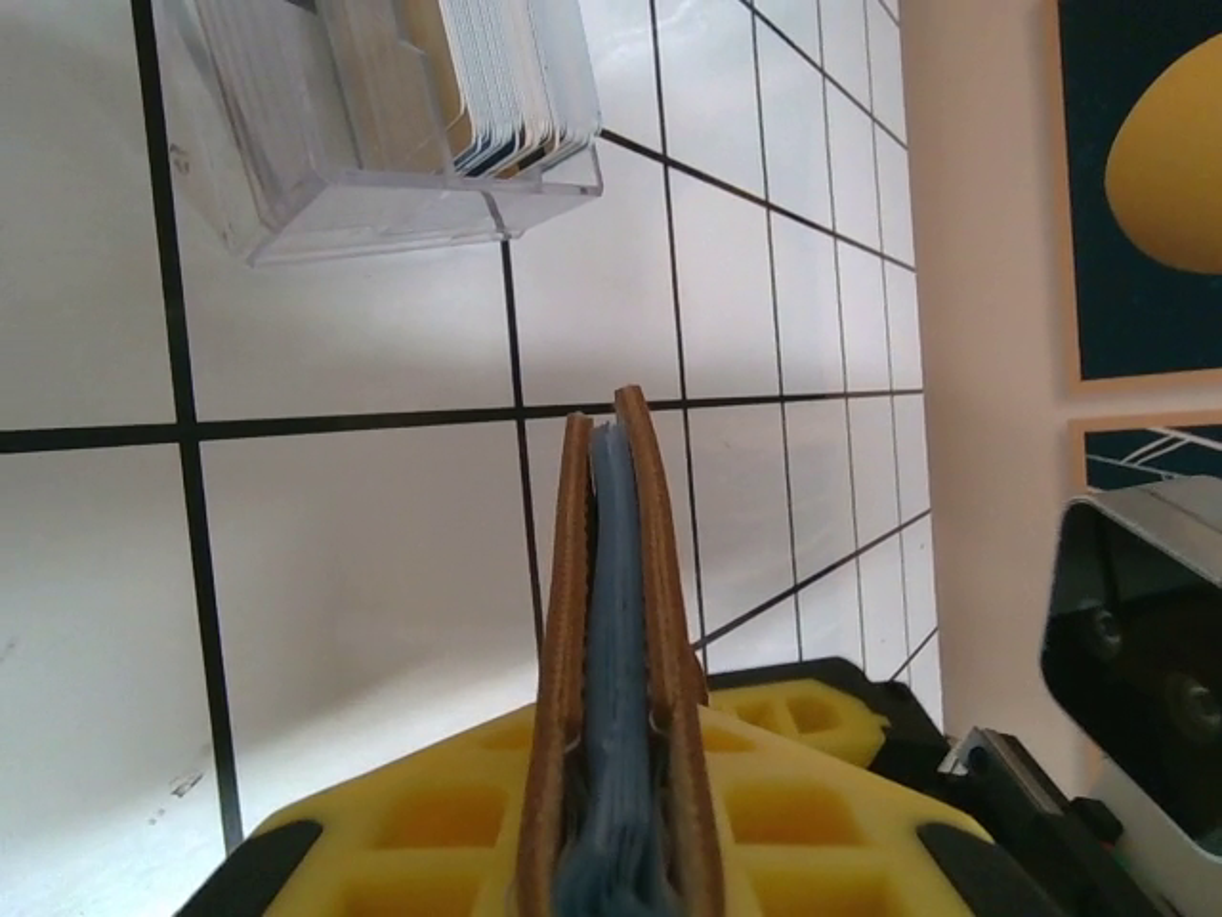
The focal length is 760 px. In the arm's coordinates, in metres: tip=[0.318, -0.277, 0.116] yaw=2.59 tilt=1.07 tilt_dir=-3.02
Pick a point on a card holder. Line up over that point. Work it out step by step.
Card holder: at (611, 612)
Where the gripper would land: (199, 665)
Error right in the picture ≈ -0.018 m (measured parallel to the ground, though from here the point appears right of the landing spot)
Error up in the picture ≈ 0.017 m
Picture right, in the arm's axes = (cos(yaw), sin(yaw)) = (cos(2.59), sin(2.59)) = (-0.852, 0.524)
Picture up, in the arm's axes = (-sin(yaw), cos(yaw)) = (-0.524, -0.852)
Move = error right * picture right + error up * picture up = -0.018 * (-0.852, 0.524) + 0.017 * (-0.524, -0.852) = (0.006, -0.024) m
New position = tip + move = (0.318, -0.277) + (0.006, -0.024) = (0.324, -0.301) m
Length of the move = sqrt(0.006^2 + (-0.024)^2) = 0.025 m
Lined up before the move (within 0.02 m)? 0.025 >= 0.02, so no
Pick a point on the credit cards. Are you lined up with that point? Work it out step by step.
Credit cards: at (506, 85)
Where the gripper would land: (199, 665)
Error right in the picture ≈ 0.012 m
Error up in the picture ≈ 0.106 m
Picture right, in the arm's axes = (cos(yaw), sin(yaw)) = (cos(2.59), sin(2.59)) = (-0.852, 0.524)
Picture up, in the arm's axes = (-sin(yaw), cos(yaw)) = (-0.524, -0.852)
Move = error right * picture right + error up * picture up = 0.012 * (-0.852, 0.524) + 0.106 * (-0.524, -0.852) = (-0.066, -0.084) m
New position = tip + move = (0.318, -0.277) + (-0.066, -0.084) = (0.252, -0.361) m
Length of the move = sqrt((-0.066)^2 + (-0.084)^2) = 0.107 m
Lined up (within 0.02 m)? 0.107 >= 0.02, so no
